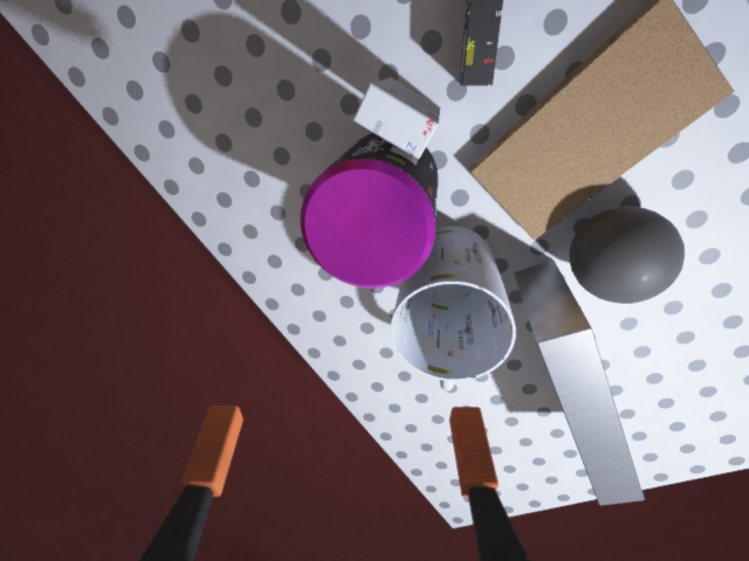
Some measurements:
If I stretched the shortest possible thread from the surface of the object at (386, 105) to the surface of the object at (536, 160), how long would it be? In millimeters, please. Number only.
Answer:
40
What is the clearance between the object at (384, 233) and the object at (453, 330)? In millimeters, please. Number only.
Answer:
12
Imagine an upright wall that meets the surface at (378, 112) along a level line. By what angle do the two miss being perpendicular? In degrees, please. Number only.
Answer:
0
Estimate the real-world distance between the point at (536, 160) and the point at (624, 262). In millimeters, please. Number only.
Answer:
86
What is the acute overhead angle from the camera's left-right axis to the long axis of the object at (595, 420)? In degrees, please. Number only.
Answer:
63
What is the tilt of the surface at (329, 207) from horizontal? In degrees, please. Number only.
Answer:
0
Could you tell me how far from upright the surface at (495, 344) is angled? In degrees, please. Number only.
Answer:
1
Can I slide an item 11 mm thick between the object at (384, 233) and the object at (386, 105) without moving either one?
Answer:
no
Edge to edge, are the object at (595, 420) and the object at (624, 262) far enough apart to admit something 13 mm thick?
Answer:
no
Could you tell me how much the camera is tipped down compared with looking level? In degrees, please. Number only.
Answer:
60
